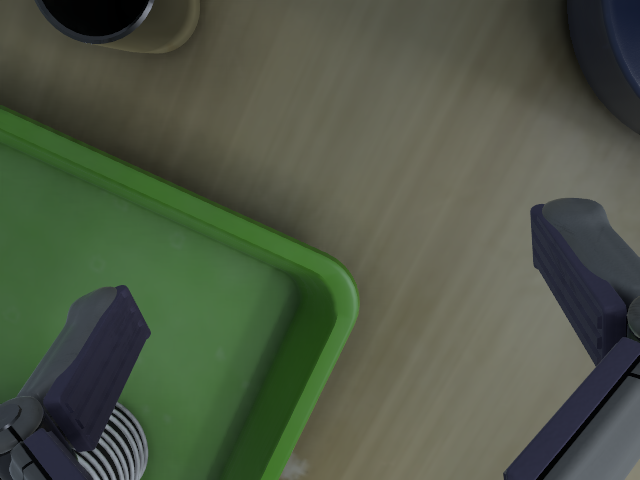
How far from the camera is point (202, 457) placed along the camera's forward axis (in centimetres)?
35.4

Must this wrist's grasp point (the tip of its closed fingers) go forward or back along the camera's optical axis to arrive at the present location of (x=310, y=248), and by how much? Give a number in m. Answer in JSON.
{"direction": "forward", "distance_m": 0.146}

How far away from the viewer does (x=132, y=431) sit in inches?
13.52

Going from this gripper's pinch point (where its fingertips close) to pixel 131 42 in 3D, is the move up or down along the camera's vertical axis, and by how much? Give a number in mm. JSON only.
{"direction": "up", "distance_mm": 95}

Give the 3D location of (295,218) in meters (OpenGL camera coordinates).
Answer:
(-0.014, 0.012, -0.319)

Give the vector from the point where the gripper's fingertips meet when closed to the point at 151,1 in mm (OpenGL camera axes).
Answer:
(-71, 106, -102)

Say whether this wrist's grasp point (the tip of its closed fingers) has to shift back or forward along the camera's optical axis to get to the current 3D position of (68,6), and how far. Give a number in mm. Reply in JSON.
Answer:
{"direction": "forward", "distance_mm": 127}

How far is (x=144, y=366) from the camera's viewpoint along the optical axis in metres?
0.344

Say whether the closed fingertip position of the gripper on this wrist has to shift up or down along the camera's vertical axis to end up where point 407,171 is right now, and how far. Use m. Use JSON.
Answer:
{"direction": "up", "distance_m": 0.045}

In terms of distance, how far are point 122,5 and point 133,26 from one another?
7.9 centimetres

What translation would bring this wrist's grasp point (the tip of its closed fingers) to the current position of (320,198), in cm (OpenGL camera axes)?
(-0.1, 3.1, -18.6)

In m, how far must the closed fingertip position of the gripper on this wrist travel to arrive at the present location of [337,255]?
0.192

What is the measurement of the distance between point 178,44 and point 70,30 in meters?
0.067

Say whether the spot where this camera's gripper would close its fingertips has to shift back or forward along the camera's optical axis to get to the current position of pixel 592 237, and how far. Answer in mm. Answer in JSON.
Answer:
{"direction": "back", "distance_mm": 27}

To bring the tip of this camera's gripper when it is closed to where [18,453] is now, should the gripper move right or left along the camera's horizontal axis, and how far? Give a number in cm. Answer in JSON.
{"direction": "left", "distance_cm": 5.1}

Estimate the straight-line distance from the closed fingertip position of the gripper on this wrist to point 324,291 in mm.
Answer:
155

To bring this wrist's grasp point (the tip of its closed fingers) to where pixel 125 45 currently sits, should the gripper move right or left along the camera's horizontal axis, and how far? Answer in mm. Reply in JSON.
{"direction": "left", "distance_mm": 89}

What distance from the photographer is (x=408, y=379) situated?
333 mm

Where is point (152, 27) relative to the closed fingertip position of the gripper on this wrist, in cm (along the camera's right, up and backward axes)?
(-7.5, 10.1, -11.7)

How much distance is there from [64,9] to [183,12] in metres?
0.053
